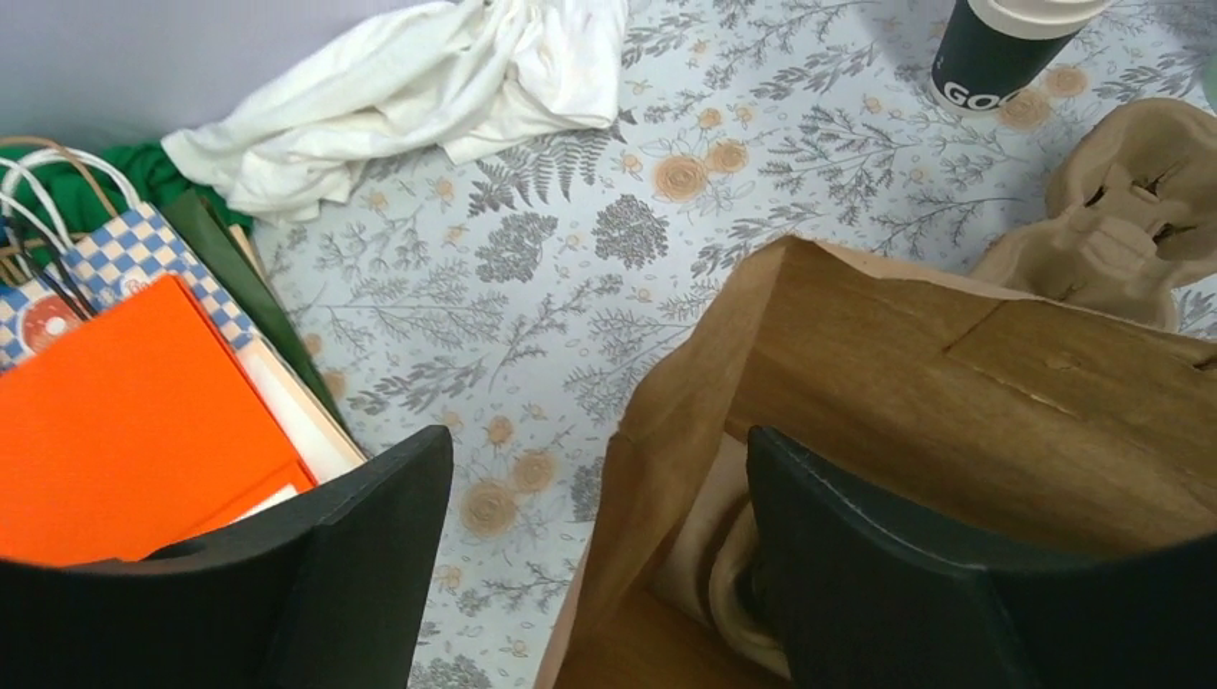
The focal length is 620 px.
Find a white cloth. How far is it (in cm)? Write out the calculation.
Pixel: (475, 75)
Opposite edges: (179, 168), (623, 30)
Size in pixels = √((623 - 179)² + (168 - 30)²) = 465 px
True size ≈ 38.9 cm
Distance = focal length × true size / size in pixels = 620 × 38.9 / 465 = 51.9 cm
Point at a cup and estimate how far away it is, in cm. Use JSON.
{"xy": [1008, 35], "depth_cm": 38.1}
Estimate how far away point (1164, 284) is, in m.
0.36
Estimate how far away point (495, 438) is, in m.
0.45
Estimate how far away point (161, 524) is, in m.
0.42
